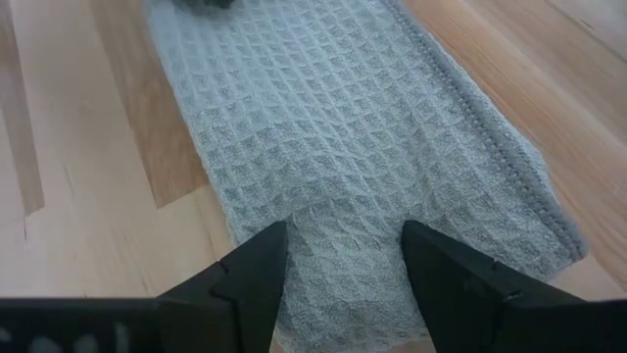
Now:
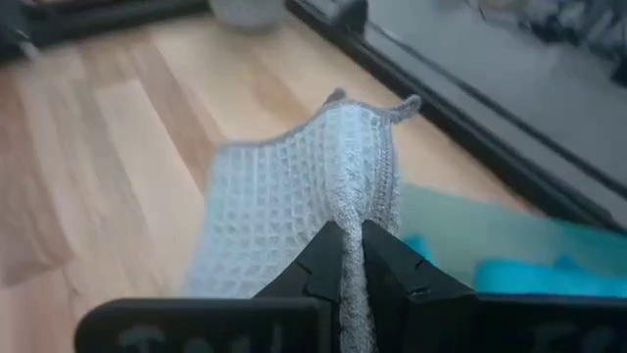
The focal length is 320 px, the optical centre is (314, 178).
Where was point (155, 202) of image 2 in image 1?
out of view
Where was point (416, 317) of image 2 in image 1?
on the gripper
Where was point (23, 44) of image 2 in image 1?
out of view
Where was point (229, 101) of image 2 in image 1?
out of view
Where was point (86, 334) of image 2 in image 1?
on the gripper
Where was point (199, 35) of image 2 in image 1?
out of view
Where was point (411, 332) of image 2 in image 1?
on the gripper
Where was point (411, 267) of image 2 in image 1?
on the gripper
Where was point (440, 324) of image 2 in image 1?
on the gripper
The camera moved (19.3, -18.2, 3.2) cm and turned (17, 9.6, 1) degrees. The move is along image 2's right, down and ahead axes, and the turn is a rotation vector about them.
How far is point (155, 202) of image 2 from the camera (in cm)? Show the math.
In image 1: out of view, so can't triangulate
Depth ≈ 24.6 cm
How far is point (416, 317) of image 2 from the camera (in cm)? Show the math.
In image 1: it moves with the camera, so can't triangulate
Depth ≈ 6.0 cm
